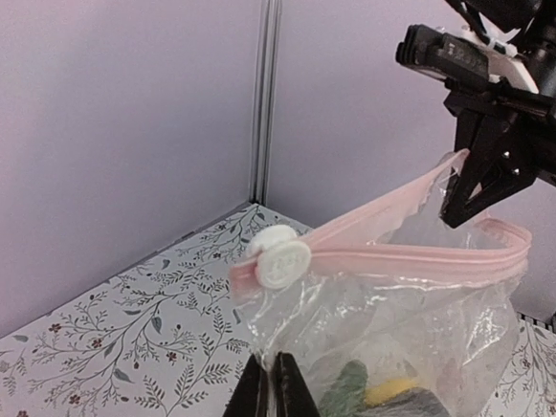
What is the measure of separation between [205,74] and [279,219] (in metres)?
0.334

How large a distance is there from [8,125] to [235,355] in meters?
0.403

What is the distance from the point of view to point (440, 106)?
49.8cm

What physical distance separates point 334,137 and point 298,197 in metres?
0.169

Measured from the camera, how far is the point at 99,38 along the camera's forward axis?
34.5 centimetres

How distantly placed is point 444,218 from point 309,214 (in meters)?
0.530

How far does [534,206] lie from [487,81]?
0.448 meters

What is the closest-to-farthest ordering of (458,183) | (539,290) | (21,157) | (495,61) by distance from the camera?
1. (495,61)
2. (458,183)
3. (21,157)
4. (539,290)

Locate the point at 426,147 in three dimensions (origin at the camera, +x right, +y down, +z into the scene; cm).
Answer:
(26.6, -10.7, 53.8)

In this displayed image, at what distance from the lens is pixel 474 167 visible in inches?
7.33

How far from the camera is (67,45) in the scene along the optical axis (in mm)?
313

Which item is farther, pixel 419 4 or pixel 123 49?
pixel 419 4

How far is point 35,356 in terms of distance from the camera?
0.321m

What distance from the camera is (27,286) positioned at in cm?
36.5

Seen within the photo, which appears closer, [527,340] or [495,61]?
[495,61]

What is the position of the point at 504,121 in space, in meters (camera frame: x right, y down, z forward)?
(0.144, -0.054, 0.168)

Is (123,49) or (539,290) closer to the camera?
(123,49)

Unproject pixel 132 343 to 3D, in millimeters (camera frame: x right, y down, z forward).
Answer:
(-191, 180, 378)

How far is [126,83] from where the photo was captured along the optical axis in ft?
1.345

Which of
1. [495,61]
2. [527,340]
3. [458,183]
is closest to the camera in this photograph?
[495,61]

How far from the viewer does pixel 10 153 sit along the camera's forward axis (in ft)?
0.983

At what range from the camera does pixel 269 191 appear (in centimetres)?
77.5

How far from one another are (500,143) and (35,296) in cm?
56.9
